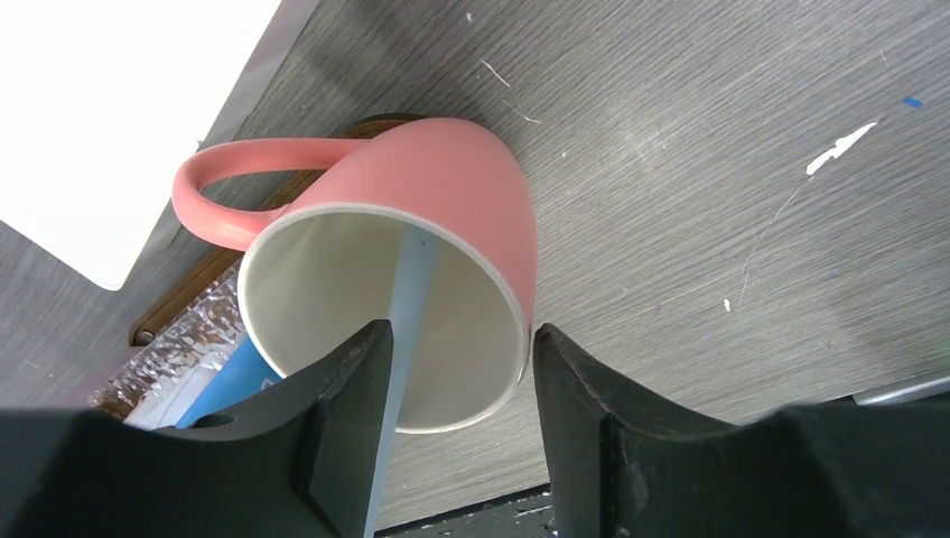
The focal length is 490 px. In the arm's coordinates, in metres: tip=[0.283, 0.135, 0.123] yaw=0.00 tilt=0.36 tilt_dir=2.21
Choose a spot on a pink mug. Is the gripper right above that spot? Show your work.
Pink mug: at (434, 178)
Spot straight below the gripper: (512, 186)
Gap right in the picture ≈ -0.008 m
Gap up in the picture ≈ 0.048 m
Picture right, in the arm's axes = (cos(yaw), sin(yaw)) = (cos(0.00), sin(0.00)) = (1.000, 0.000)
Picture up, in the arm's axes = (-sin(yaw), cos(yaw)) = (0.000, 1.000)
Move = gap right × picture right + gap up × picture up = -0.008 × (1.000, 0.000) + 0.048 × (0.000, 1.000) = (-0.008, 0.048) m
Target = tip + move = (0.283, 0.135) + (-0.008, 0.048) = (0.275, 0.183) m
Length of the move = √((-0.008)² + 0.048²) = 0.049 m
Lined up (within 0.02 m)? 0.049 ≥ 0.02, so no
